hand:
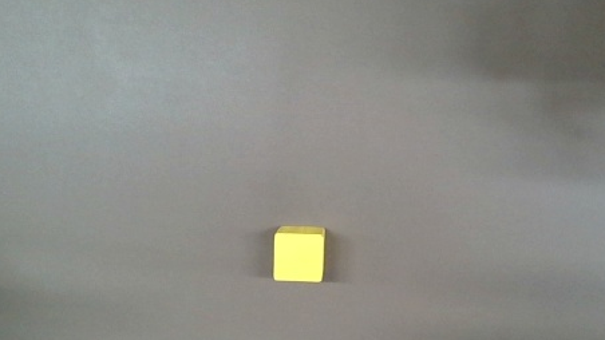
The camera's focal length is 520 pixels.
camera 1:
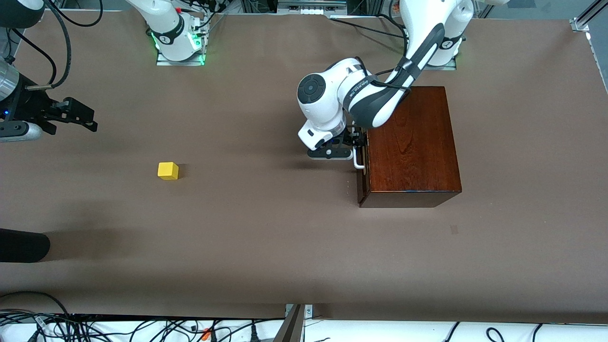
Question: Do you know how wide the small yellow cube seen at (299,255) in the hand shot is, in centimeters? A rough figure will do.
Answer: 5 centimetres

